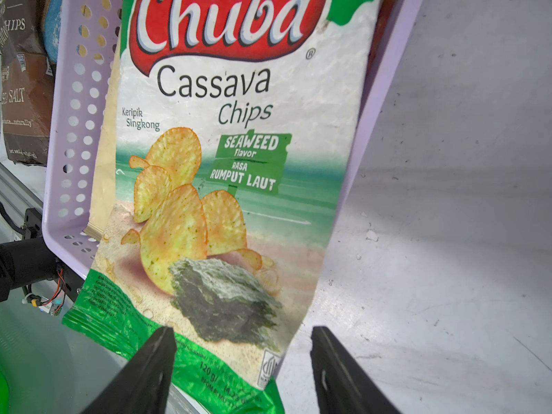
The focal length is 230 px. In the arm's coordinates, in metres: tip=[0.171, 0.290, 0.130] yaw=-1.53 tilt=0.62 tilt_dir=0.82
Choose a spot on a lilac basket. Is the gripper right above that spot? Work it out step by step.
Lilac basket: pixel (74, 107)
Spot straight below the gripper: (269, 307)
Gap right in the picture ≈ -0.198 m
Gap up in the picture ≈ 0.131 m
Picture right, in the arm's axes = (cos(yaw), sin(yaw)) = (cos(-1.53), sin(-1.53)) = (0.041, -0.999)
Picture up, in the arm's axes = (-sin(yaw), cos(yaw)) = (0.999, 0.041)
Move = gap right × picture right + gap up × picture up = -0.198 × (0.041, -0.999) + 0.131 × (0.999, 0.041) = (0.123, 0.203) m
Target = tip + move = (0.171, 0.290) + (0.123, 0.203) = (0.294, 0.493) m
Distance to move = √(0.123² + 0.203²) = 0.237 m
Lined up (within 0.02 m)? 0.237 ≥ 0.02, so no
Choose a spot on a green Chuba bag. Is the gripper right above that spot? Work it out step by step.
Green Chuba bag: pixel (225, 160)
Spot straight below the gripper: (269, 307)
Gap right in the picture ≈ -0.032 m
Gap up in the picture ≈ 0.074 m
Picture right, in the arm's axes = (cos(yaw), sin(yaw)) = (cos(-1.53), sin(-1.53)) = (0.041, -0.999)
Picture up, in the arm's axes = (-sin(yaw), cos(yaw)) = (0.999, 0.041)
Move = gap right × picture right + gap up × picture up = -0.032 × (0.041, -0.999) + 0.074 × (0.999, 0.041) = (0.073, 0.035) m
Target = tip + move = (0.171, 0.290) + (0.073, 0.035) = (0.244, 0.325) m
Distance to move = √(0.073² + 0.035²) = 0.081 m
Lined up (within 0.02 m)? 0.081 ≥ 0.02, so no
